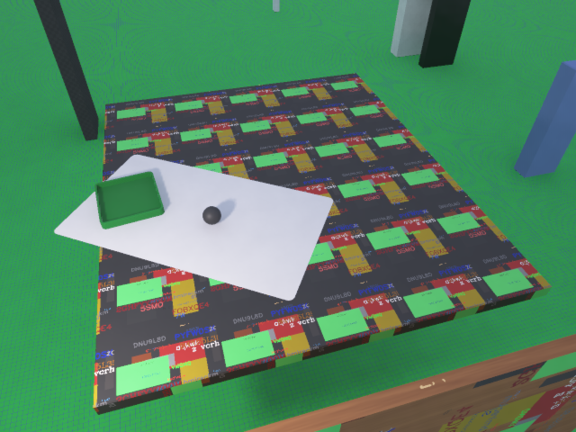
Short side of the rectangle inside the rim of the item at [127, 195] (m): 0.12
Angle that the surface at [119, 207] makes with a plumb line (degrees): 90
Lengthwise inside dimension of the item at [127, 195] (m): 0.14
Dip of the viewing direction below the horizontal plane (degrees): 43
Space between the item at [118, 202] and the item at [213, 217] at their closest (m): 0.09
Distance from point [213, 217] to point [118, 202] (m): 0.24
